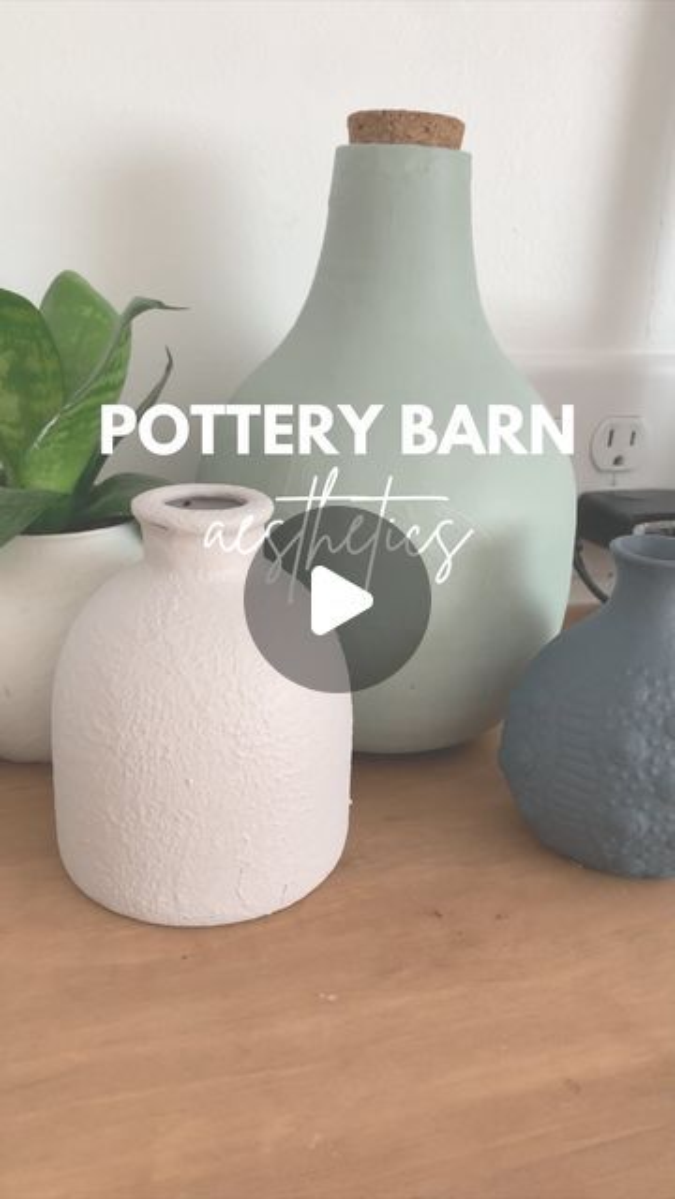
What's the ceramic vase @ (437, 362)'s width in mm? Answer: 170
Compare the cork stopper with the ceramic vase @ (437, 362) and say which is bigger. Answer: ceramic vase
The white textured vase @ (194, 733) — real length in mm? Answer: 196
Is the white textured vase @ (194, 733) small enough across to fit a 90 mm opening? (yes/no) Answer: no
